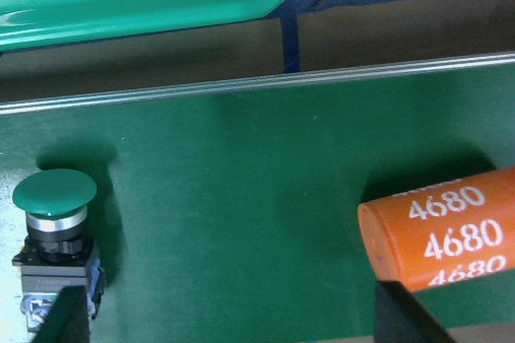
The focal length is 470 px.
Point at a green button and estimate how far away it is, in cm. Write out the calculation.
Position in the image: (54, 192)
Edge pixels: (13, 193), (94, 193)
Size in the image = 94 − 13 = 81 px
Physical size ≈ 3.8 cm
Distance from the camera = focal length × physical size ÷ size in the image = 470 × 3.8 ÷ 81 = 22.0 cm
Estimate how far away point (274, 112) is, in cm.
23.2
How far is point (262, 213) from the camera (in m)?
0.245
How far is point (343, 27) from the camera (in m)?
0.288
